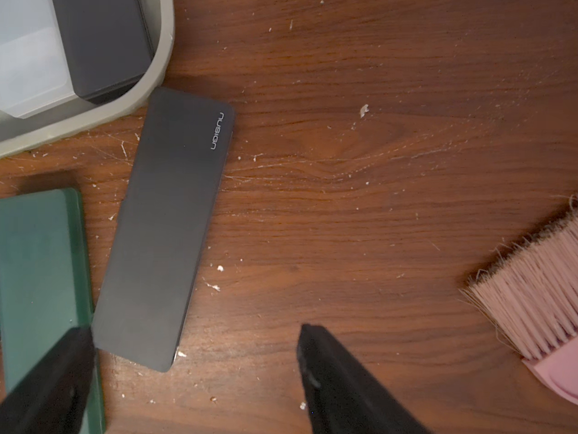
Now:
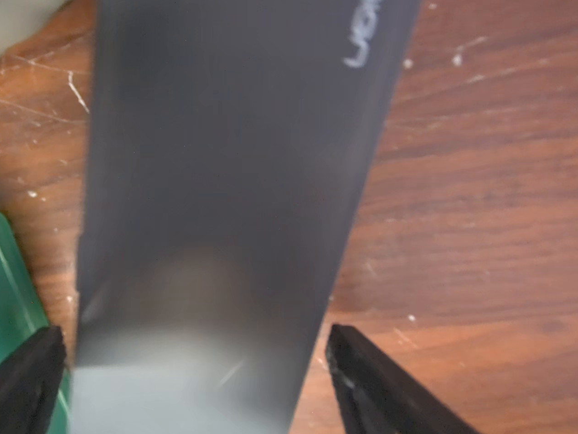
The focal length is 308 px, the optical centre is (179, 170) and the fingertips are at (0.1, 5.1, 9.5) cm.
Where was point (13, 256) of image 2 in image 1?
[80, 212]
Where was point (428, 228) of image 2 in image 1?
[245, 220]
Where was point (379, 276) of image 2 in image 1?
[227, 239]
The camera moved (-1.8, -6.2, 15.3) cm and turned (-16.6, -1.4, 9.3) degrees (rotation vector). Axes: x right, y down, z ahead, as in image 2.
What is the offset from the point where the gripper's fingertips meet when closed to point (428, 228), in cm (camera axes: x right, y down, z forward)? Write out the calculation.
In image 1: (245, 220)
Lens distortion: small
With the camera's turn undone = (245, 220) rotated by (16.6, 1.4, -9.3) degrees = (253, 118)
Shift in x = 253 − 428 = -175 px
Pixels from centre = 253 − 179 = 74 px
Depth = (focal length × move right − pixels from centre × move ahead) ÷ shift = (308 × (-1.8) − 74 × 15.3) ÷ (-175) = (-554.4 − 1132.2) ÷ (-175) = -1686.6 ÷ (-175) = 9.6 cm
Right of the camera = (x − centre x) × depth ÷ focal length = (428 − 179) × 9.6 ÷ 308 = 7.8 cm
Down from the camera = (y − centre y) × depth ÷ focal length = (228 − 170) × 9.6 ÷ 308 = 1.8 cm
Offset = (right, down, depth) − fingertips = (7.8, 1.8, 9.6) − (0.1, 5.1, 9.5) = (7.7, -3.3, 0.1) cm
Would the fingertips close on that exact spot? no
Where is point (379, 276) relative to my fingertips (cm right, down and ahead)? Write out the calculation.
In image 1: (227, 239)
Lens distortion: small
With the camera's turn undone = (227, 239) rotated by (16.6, 1.4, -9.3) degrees = (237, 140)
Shift in x = 237 − 379 = -142 px
Pixels from centre = 237 − 179 = 58 px
Depth = (focal length × move right − pixels from centre × move ahead) ÷ shift = (308 × (-1.8) − 58 × 15.3) ÷ (-142) = (-554.4 − 887.4) ÷ (-142) = -1441.8 ÷ (-142) = 10.2 cm
Right of the camera ≈ 6.7 cm
Down from the camera ≈ 3.3 cm
Offset = (right, down, depth) − fingertips = (6.7, 3.3, 10.2) − (0.1, 5.1, 9.5) = (6.6, -1.8, 0.7) cm
Would the fingertips close on that exact spot? no
